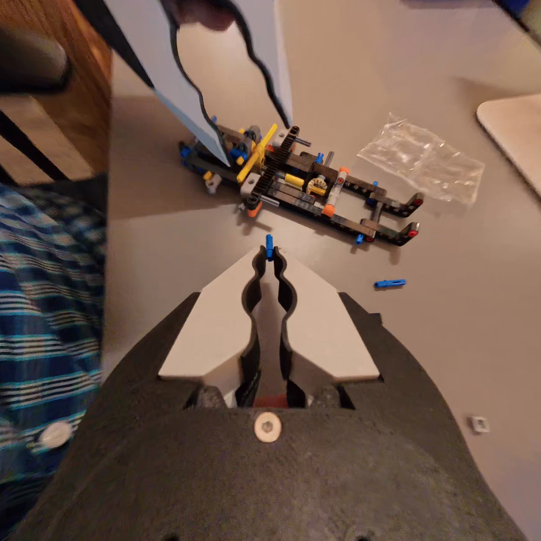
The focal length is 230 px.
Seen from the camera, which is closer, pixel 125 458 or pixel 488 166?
pixel 125 458

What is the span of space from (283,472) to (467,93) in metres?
0.424

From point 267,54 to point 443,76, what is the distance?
11.49 inches

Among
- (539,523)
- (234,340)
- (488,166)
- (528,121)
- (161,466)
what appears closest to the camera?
(161,466)

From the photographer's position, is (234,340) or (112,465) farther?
(234,340)

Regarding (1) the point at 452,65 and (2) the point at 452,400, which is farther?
(1) the point at 452,65

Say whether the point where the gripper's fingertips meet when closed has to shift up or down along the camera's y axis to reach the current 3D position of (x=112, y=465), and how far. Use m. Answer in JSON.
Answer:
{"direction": "down", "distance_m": 0.052}

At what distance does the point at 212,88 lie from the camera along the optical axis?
0.245 meters

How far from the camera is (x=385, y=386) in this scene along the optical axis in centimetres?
6.2

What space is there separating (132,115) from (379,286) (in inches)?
10.88

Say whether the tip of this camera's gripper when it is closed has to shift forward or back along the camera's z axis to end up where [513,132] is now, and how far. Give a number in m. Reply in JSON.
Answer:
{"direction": "forward", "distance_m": 0.103}

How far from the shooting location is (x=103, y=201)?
0.256 m

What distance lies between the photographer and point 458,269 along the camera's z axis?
0.625 ft

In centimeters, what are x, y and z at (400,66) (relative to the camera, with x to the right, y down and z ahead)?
(16.5, -25.8, 28.8)

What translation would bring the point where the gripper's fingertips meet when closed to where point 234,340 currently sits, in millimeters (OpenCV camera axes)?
(-12, 37, -79)

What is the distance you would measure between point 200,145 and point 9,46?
0.762ft

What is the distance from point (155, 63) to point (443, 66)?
1.199ft

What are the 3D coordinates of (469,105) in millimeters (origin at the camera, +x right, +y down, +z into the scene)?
(237, -197, 271)

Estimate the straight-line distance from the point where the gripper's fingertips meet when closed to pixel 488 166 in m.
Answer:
0.262

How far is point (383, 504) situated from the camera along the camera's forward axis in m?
0.040

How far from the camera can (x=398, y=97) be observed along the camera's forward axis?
266 millimetres

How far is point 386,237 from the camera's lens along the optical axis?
0.187 m

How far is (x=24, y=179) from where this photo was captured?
101.0 cm

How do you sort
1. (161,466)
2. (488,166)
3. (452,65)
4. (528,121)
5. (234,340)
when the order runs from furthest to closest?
(452,65), (528,121), (488,166), (234,340), (161,466)

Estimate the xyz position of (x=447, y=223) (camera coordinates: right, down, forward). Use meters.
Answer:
(0.162, -0.043, 0.207)

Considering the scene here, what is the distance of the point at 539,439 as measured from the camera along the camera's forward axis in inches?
5.92

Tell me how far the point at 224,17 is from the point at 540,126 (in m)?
0.360
